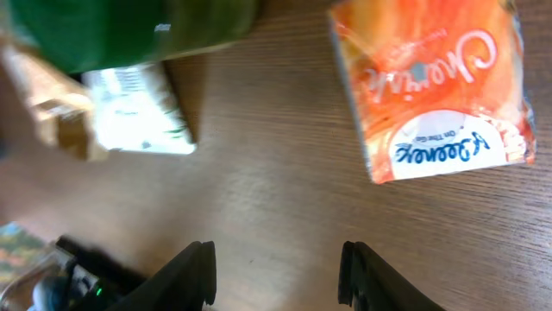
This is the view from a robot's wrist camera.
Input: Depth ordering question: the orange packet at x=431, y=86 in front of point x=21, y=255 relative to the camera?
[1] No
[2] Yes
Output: [2]
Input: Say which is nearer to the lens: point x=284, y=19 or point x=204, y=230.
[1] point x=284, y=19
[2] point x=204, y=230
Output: [1]
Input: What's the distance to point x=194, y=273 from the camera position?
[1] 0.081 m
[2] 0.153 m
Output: [1]
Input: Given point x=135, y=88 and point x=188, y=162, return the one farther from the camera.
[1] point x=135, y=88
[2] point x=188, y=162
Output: [2]
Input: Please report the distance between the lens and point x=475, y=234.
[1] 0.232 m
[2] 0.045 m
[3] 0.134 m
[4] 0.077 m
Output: [3]
